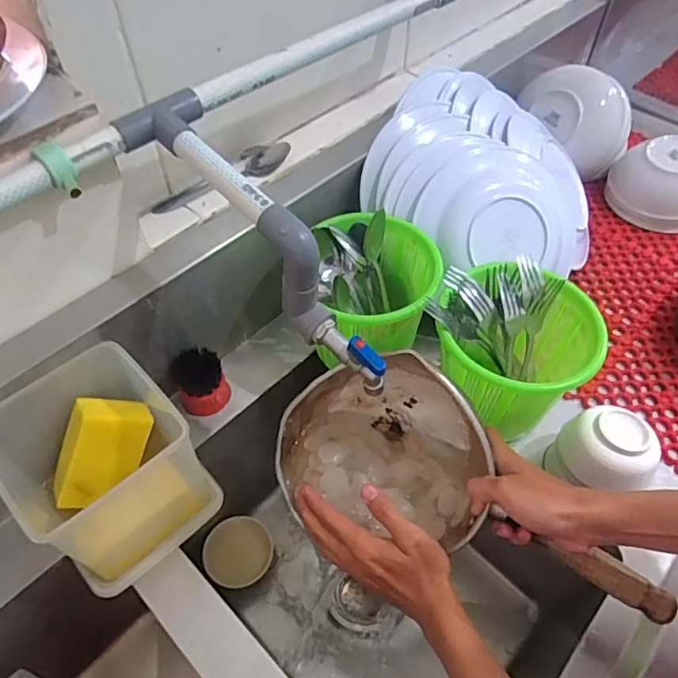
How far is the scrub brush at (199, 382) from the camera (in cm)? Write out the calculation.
Opposite edges: (187, 349), (215, 414)
Actual size parallel to the image plane: about 8.0 cm
Size in pixels = sqrt((215 - 187)^2 + (414 - 349)^2) = 71 px
Focal length: about 540 px
Depth = focal length * actual size / size in pixels = 540 * 8.0 / 71 = 60.8 cm
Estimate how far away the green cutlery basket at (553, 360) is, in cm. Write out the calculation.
Opposite edges: (464, 394), (588, 295)
Actual size parallel to the image plane: about 16.7 cm
Size in pixels = sqrt((588 - 464)^2 + (394 - 295)^2) = 159 px
Depth = focal length * actual size / size in pixels = 540 * 16.7 / 159 = 56.7 cm
